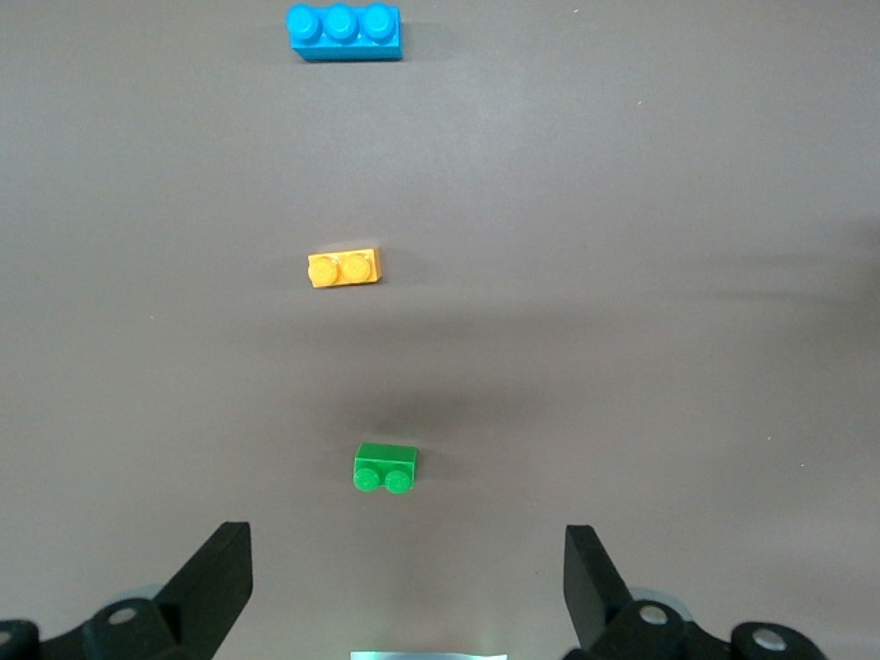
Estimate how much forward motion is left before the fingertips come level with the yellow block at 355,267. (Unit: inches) 13.9 in
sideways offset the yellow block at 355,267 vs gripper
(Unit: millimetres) left by 75 mm
